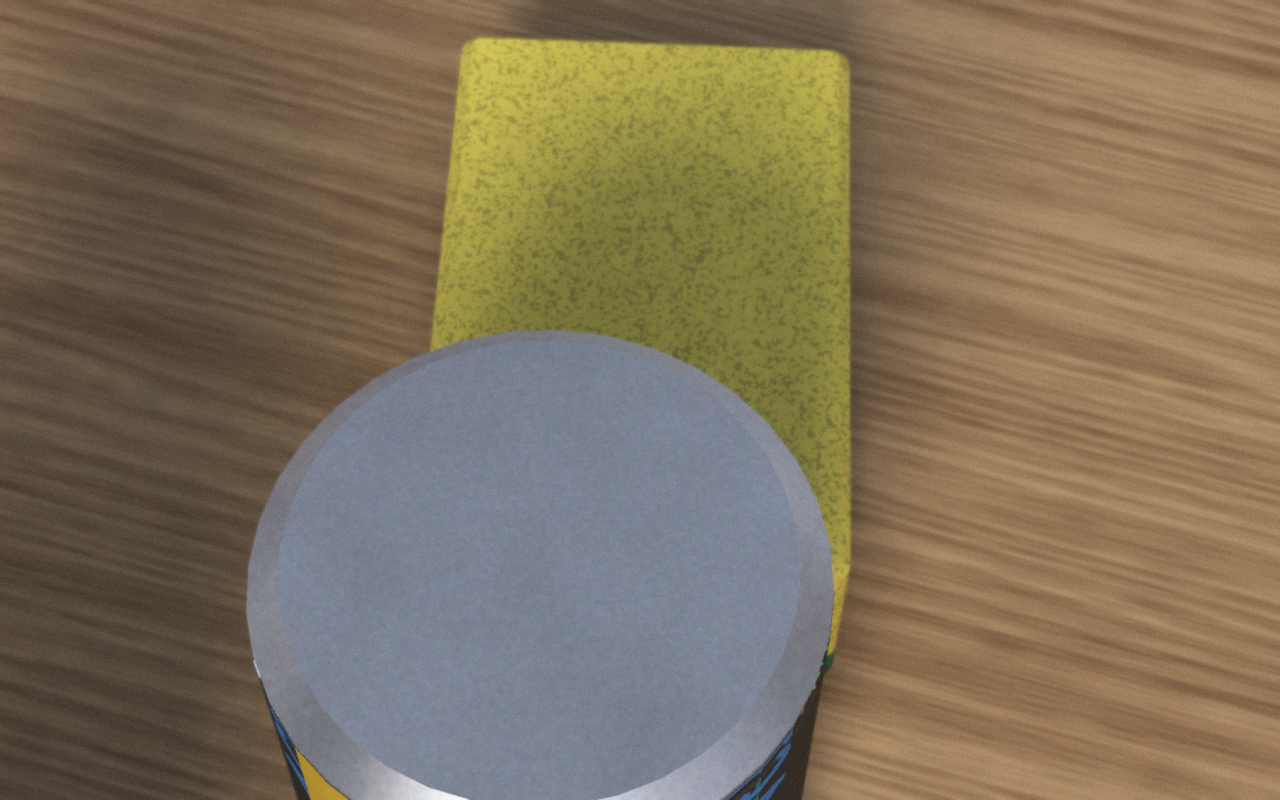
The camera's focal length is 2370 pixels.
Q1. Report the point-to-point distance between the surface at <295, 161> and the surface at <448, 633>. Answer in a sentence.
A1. It's about 20.2 cm.

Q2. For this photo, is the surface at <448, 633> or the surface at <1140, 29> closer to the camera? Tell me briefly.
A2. Looks like the surface at <448, 633>.

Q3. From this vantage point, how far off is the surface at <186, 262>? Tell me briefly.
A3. Around 43.0 cm.

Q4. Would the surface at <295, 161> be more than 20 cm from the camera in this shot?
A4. Yes.

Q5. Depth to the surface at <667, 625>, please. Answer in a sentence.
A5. I'd estimate 25.9 cm.

